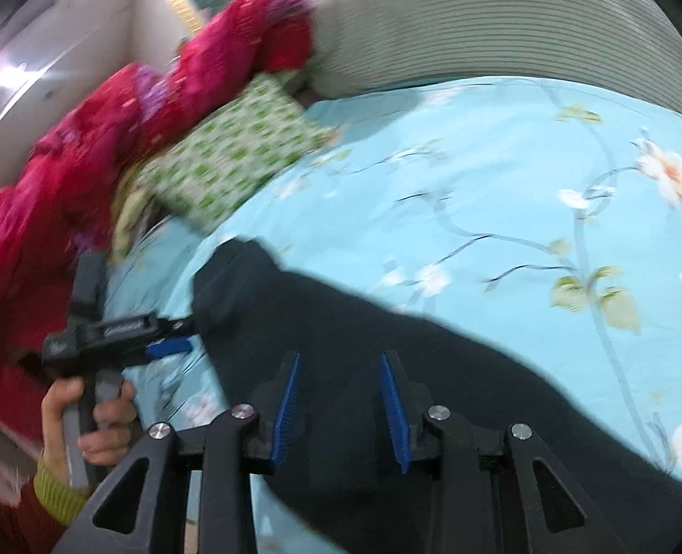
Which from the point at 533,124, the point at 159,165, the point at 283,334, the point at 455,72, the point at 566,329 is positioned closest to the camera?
the point at 566,329

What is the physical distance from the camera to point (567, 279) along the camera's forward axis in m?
0.151

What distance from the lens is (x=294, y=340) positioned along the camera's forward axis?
0.191 meters

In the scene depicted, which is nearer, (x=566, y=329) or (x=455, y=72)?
(x=566, y=329)

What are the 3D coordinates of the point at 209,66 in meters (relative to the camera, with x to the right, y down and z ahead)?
(-0.269, -0.438, 0.414)

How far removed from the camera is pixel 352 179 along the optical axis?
0.365 m

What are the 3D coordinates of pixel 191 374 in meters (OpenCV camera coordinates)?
(-0.163, 0.105, 0.263)

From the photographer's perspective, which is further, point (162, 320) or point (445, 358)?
point (162, 320)

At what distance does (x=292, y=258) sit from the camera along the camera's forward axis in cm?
31.2

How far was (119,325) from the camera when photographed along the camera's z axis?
0.178 m

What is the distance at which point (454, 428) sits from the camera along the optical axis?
6.8 centimetres

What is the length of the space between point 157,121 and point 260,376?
54.4 cm

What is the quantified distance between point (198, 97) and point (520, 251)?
596 millimetres

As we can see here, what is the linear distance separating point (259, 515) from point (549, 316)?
23.8 cm

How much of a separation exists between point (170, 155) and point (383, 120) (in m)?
0.407

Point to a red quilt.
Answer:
(89, 167)

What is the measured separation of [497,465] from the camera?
6.1 centimetres

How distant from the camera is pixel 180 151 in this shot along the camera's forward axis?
443 mm
